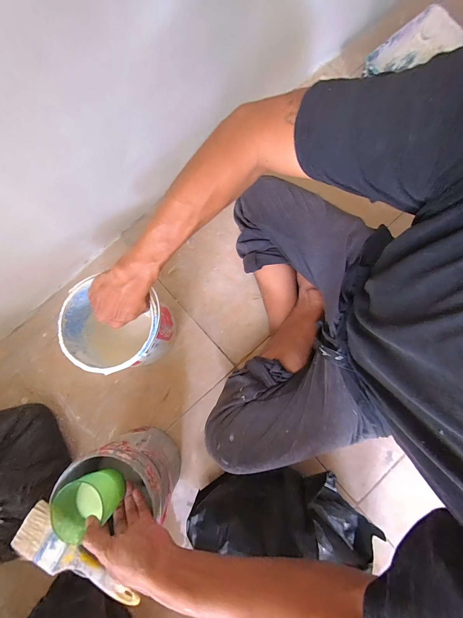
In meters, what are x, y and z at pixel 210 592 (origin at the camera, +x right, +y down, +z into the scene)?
(-0.024, 0.332, 0.310)

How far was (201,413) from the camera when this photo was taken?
24.54 inches

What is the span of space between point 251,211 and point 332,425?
0.445 m

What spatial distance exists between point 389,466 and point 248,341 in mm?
416

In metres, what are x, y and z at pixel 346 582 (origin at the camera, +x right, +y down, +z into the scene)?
(0.134, 0.320, 0.310)

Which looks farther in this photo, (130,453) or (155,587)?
(130,453)

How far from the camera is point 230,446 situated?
0.439m

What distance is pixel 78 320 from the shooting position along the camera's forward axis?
21.16 inches

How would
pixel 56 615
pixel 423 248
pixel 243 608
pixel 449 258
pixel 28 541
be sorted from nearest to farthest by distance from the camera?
1. pixel 449 258
2. pixel 423 248
3. pixel 243 608
4. pixel 28 541
5. pixel 56 615

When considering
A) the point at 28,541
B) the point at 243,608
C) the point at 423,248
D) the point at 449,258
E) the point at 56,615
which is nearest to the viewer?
the point at 449,258

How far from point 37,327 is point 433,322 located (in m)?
0.791

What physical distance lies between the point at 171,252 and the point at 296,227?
305 mm

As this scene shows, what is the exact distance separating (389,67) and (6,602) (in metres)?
1.604

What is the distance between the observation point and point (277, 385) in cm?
48.6

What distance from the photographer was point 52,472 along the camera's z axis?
0.539 m

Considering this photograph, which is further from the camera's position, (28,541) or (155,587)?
(28,541)

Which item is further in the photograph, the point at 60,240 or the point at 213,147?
the point at 60,240

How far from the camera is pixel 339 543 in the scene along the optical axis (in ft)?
1.649

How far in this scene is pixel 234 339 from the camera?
65.2 centimetres

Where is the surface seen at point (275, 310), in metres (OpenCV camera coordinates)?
(0.100, 0.003, 0.608)

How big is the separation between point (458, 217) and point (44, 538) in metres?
0.649

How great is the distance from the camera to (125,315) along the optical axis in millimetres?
400

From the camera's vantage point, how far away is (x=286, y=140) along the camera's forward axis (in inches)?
10.63
